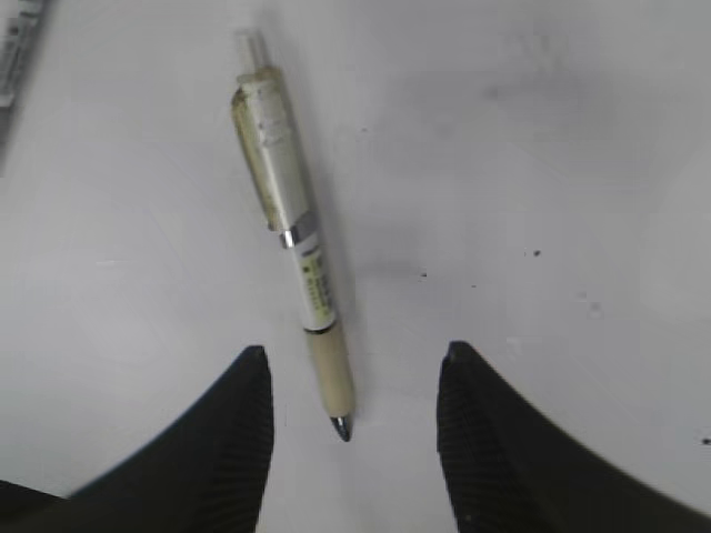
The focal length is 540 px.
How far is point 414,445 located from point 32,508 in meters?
0.184

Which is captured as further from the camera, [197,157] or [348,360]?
[348,360]

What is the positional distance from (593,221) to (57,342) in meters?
0.192

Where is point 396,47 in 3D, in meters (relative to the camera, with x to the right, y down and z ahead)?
(0.010, -0.054, 0.148)

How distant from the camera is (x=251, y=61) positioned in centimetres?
14.9

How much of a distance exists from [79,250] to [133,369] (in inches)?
2.03

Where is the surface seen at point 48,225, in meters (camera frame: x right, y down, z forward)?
(-0.102, -0.007, 0.181)

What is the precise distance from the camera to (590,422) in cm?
20.3

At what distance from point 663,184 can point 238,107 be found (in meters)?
0.124

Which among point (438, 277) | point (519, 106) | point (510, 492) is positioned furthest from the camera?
point (438, 277)

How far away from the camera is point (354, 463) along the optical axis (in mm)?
223

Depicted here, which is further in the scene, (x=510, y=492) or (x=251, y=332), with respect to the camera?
(x=251, y=332)

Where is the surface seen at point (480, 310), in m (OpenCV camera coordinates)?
(0.041, 0.022, 0.184)

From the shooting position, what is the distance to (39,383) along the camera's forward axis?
0.706 ft

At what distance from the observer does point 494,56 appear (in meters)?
0.147

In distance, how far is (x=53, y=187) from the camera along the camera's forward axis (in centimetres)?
17.4

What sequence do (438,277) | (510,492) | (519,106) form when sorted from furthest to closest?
(438,277) → (519,106) → (510,492)

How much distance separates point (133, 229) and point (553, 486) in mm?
151

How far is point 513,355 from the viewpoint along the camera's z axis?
0.192 meters

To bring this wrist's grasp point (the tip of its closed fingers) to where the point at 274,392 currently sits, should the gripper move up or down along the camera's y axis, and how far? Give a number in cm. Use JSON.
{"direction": "down", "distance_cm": 3.0}

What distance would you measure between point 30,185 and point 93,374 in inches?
3.05

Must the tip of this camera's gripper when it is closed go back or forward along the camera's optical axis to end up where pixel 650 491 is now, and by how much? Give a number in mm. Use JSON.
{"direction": "back", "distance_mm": 53}

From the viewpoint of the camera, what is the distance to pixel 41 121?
164mm

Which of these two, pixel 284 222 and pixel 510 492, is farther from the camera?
pixel 284 222

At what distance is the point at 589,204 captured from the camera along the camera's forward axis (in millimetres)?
164

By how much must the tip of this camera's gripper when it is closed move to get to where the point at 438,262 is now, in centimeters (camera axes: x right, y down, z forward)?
(2.7, -2.0, 5.6)

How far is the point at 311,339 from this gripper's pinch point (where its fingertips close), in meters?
0.064
